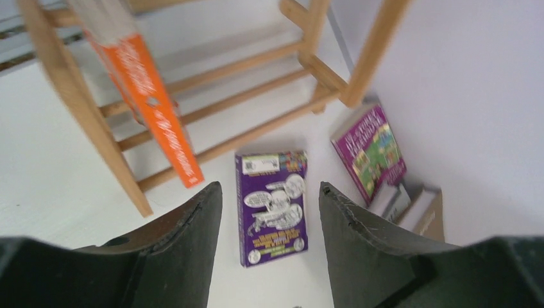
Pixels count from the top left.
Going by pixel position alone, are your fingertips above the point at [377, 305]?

yep

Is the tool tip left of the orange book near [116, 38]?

nope

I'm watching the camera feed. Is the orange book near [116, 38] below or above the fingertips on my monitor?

above

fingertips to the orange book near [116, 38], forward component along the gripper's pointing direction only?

71 mm

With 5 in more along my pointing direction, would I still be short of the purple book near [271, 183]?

yep

